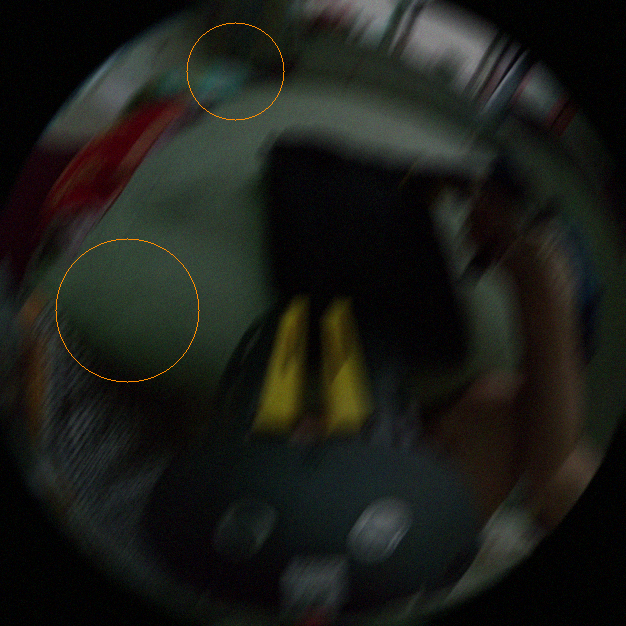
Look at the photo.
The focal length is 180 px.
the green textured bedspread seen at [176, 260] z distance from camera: 21.6 cm
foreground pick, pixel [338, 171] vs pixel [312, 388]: pixel [312, 388]
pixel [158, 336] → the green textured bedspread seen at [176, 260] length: 11.2 cm
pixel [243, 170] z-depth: 25.0 cm
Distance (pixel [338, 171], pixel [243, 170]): 16.8 cm
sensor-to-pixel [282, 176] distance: 22.3 cm
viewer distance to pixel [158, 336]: 19.4 cm
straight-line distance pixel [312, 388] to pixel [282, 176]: 29.9 cm
